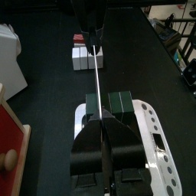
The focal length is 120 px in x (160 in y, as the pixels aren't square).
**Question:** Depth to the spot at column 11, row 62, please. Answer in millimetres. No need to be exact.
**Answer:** 270 mm

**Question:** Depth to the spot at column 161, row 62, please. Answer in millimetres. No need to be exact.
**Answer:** 408 mm

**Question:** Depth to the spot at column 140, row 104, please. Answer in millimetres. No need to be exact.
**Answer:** 283 mm

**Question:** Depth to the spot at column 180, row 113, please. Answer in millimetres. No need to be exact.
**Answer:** 301 mm

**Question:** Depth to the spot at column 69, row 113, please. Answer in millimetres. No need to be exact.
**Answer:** 287 mm

